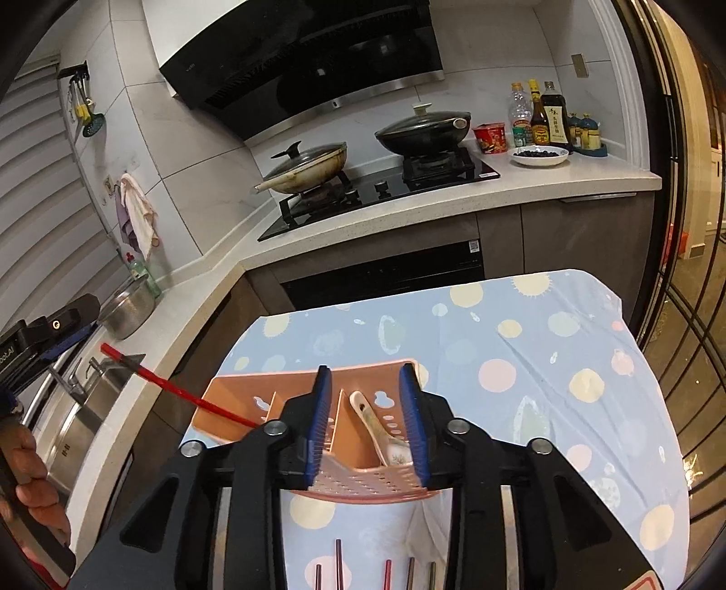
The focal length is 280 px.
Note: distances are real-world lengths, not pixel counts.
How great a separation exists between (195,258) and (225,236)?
0.505 ft

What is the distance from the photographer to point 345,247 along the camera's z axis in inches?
28.64

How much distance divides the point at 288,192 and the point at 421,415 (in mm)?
948

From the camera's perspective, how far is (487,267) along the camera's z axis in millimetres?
714

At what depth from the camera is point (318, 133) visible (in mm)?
1039

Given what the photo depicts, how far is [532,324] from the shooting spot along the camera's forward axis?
0.33 meters

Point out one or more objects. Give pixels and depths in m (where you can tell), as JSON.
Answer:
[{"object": "dotted blue tablecloth", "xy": [544, 345], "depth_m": 0.302}, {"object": "white spoon", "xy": [381, 431], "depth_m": 0.218}, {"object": "pink basket", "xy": [363, 488], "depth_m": 0.202}, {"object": "red chopstick", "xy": [180, 392]}]

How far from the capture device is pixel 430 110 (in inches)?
36.19

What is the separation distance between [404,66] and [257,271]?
2.980 ft

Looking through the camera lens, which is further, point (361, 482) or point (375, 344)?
point (375, 344)

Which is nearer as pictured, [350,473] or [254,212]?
[350,473]

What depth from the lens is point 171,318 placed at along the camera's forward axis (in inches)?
25.43

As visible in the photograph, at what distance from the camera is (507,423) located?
0.817 feet

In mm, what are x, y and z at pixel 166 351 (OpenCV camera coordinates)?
(-440, 101, 504)

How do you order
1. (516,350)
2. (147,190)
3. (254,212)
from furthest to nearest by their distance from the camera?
1. (254,212)
2. (147,190)
3. (516,350)

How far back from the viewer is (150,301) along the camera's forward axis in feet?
2.54

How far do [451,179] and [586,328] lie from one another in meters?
0.57

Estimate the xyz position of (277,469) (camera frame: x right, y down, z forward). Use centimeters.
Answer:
(-2.2, 4.2, 6.0)
